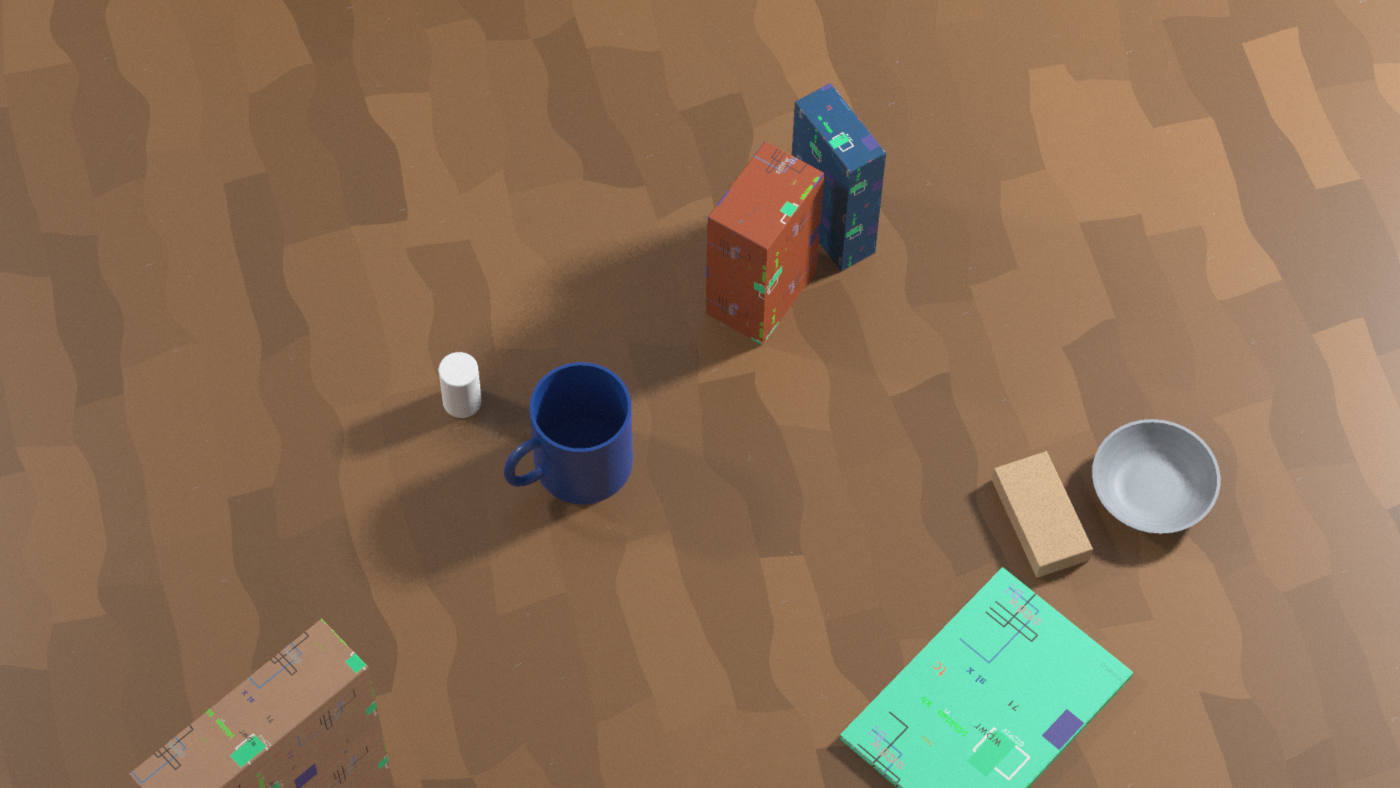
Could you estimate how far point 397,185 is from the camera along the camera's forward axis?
2.998 m

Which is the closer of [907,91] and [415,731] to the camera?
[415,731]

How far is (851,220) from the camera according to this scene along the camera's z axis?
2880 mm

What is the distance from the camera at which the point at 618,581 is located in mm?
2799

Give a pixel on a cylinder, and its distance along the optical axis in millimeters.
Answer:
[460,385], 2823 millimeters

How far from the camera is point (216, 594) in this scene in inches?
109.84

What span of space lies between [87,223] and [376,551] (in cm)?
45.3

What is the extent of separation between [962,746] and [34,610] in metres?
0.833

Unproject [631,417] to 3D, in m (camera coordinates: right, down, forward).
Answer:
(-0.061, 0.021, 2.780)

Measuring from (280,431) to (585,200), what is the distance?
374 millimetres

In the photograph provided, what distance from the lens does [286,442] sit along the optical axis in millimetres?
2864

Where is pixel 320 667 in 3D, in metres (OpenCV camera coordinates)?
(-0.298, 0.214, 2.444)

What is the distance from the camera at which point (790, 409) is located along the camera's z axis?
9.462 feet

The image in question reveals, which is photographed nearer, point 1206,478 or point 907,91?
point 1206,478

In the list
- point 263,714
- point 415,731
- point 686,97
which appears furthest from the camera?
point 686,97

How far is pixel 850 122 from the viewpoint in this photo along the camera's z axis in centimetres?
282.7

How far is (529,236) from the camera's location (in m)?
2.972

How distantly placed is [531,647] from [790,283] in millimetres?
421
